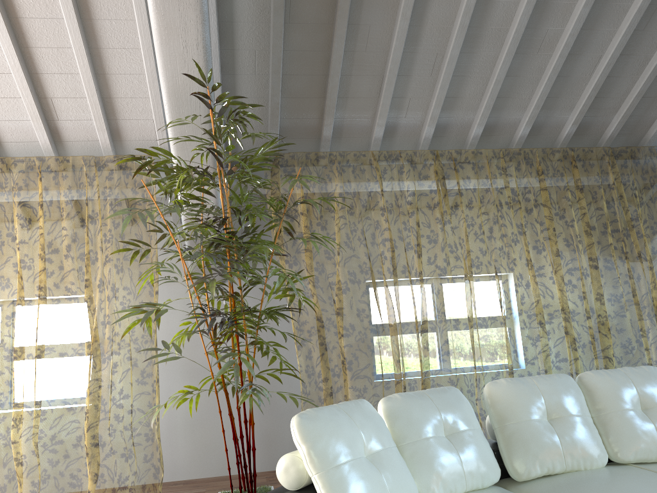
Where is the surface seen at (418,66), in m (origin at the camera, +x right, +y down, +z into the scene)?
(0.67, -1.34, 4.23)

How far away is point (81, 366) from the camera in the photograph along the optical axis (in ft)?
35.9

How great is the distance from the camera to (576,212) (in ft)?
33.0

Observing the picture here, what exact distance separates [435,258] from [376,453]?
25.9ft

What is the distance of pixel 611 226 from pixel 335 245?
474 cm

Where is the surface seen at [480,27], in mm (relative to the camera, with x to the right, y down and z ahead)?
(1078, -1552, 4041)

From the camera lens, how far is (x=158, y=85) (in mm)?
3995

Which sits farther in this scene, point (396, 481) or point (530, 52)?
point (530, 52)

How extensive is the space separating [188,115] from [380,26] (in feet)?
4.90

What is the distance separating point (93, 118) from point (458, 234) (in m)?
7.26

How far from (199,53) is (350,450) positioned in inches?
93.1

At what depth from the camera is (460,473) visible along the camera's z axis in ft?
7.45

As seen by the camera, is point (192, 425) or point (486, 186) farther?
point (486, 186)

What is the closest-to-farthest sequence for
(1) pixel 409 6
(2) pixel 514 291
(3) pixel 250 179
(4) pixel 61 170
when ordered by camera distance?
(3) pixel 250 179 < (1) pixel 409 6 < (2) pixel 514 291 < (4) pixel 61 170

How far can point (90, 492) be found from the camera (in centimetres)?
1378

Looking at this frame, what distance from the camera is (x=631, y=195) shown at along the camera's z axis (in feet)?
32.9

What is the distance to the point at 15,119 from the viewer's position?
4.14 m

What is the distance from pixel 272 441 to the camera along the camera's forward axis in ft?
16.3

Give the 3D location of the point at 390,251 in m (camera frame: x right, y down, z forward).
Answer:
(1.12, 0.10, 10.31)

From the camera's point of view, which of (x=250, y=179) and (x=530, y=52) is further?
(x=530, y=52)

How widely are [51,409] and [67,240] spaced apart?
128 inches

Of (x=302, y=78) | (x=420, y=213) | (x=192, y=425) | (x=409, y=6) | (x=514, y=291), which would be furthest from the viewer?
(x=420, y=213)

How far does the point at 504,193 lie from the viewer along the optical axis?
10199mm
